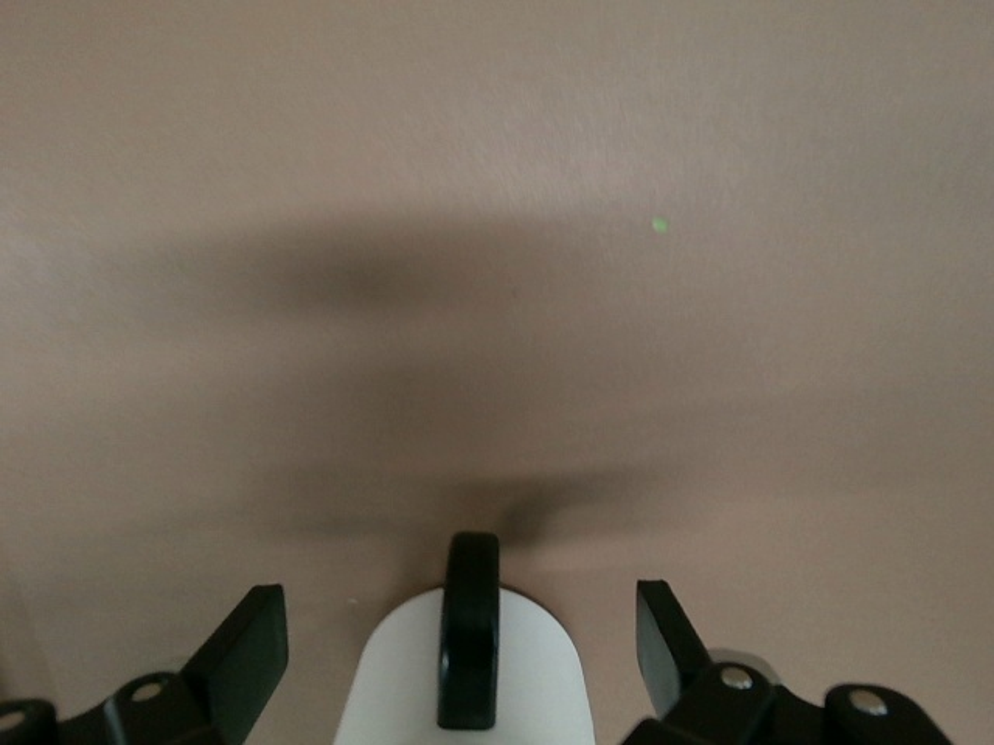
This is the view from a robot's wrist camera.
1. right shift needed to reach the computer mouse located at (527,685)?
yep
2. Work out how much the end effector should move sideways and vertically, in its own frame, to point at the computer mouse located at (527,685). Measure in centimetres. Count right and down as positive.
(1.9, 4.0)
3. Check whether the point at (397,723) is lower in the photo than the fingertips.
yep
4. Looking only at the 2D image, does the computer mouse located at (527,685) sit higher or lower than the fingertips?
lower
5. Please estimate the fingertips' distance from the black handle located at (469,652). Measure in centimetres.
1.8
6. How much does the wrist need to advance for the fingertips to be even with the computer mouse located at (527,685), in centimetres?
1.9
